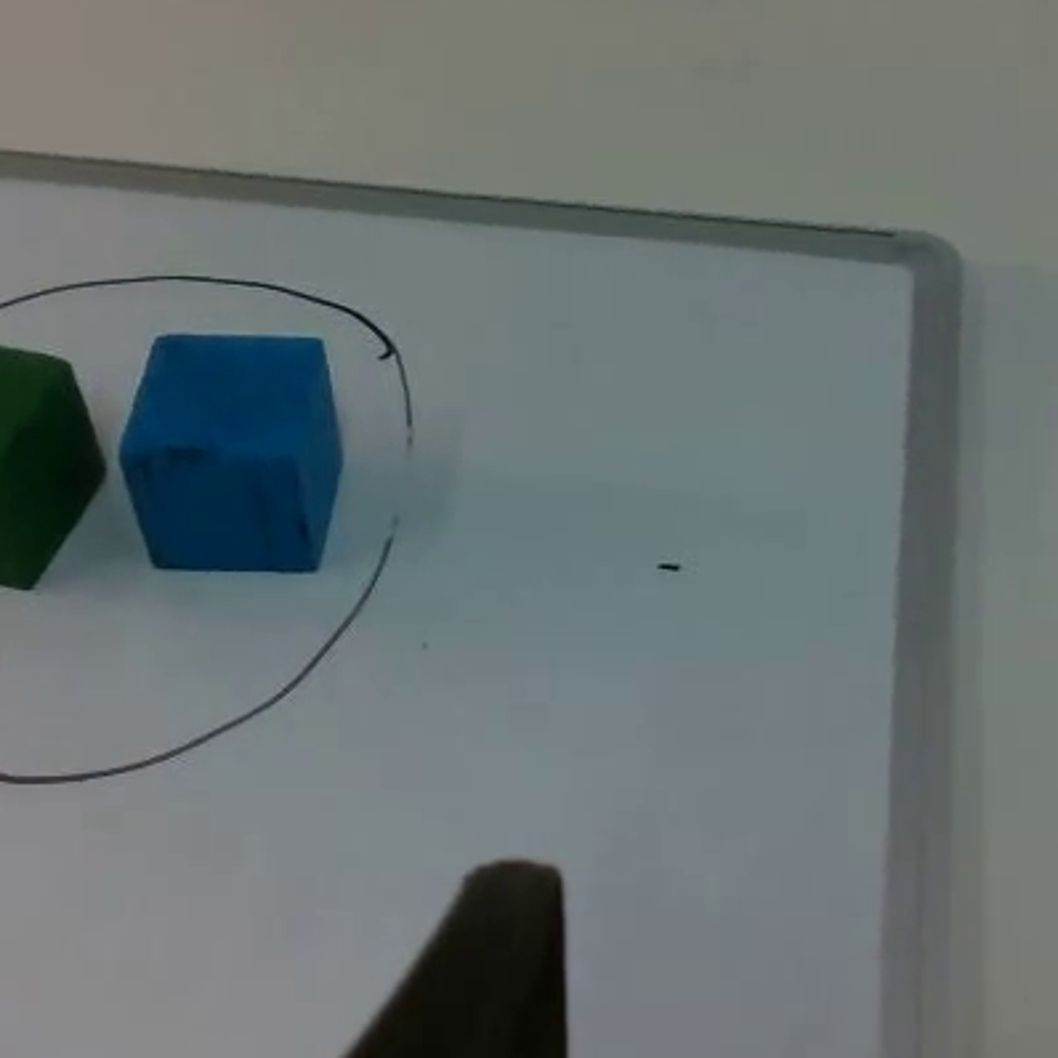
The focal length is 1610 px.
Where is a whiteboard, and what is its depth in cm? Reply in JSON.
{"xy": [615, 665], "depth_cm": 46.5}
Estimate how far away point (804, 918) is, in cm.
41.3
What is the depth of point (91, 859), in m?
0.423
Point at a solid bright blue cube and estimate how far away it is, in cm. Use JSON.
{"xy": [229, 439], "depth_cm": 45.0}
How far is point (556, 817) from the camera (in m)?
0.432
